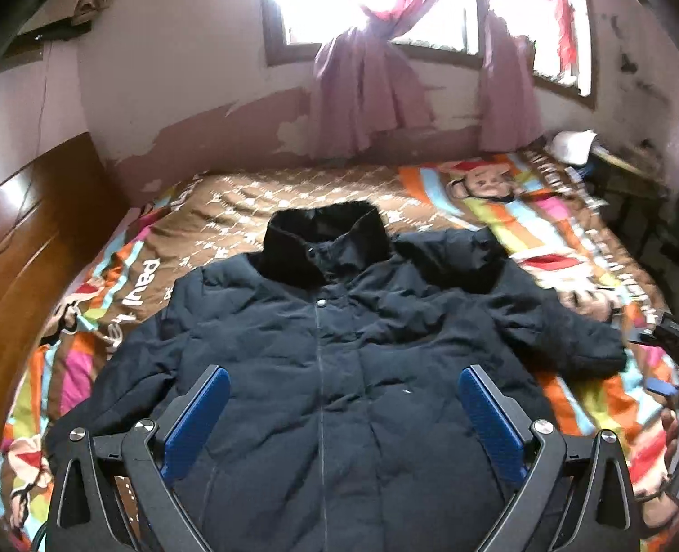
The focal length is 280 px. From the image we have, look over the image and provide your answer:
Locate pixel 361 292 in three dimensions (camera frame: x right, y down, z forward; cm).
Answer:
(3.4, 2.6, 43.4)

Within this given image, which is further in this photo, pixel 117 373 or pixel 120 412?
pixel 117 373

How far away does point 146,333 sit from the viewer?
369 mm

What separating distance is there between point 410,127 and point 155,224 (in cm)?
97.8

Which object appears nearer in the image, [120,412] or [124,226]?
[120,412]

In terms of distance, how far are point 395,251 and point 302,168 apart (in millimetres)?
656

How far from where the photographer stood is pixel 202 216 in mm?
710

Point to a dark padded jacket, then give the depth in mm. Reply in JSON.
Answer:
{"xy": [321, 344], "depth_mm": 376}

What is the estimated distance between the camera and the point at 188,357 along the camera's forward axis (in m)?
0.315

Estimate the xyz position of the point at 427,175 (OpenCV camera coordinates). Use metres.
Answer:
(0.309, -0.359, 0.897)

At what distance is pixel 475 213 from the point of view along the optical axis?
0.751 meters

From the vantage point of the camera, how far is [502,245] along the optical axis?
376 mm

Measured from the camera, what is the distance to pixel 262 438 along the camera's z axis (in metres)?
0.258

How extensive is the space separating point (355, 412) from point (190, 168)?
45.74 inches

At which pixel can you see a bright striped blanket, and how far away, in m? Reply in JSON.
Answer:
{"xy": [560, 250], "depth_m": 0.586}

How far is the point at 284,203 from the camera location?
76.4 centimetres

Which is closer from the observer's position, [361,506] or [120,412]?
[361,506]

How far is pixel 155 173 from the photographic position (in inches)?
38.67

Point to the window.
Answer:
(437,28)

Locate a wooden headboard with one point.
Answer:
(34, 235)

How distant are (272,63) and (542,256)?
1.098 metres
